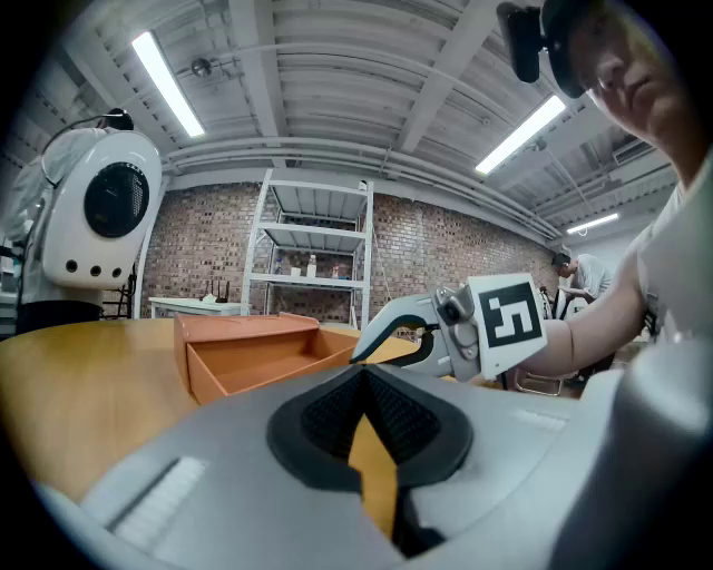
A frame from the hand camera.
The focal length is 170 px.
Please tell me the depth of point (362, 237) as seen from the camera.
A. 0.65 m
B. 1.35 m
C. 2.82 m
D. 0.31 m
B. 1.35 m
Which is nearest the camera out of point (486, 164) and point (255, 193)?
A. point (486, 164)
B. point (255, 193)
A. point (486, 164)
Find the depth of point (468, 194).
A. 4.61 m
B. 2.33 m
B. 2.33 m
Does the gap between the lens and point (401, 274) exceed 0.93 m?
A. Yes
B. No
A. Yes
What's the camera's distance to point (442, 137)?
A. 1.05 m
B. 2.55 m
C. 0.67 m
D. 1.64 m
D. 1.64 m
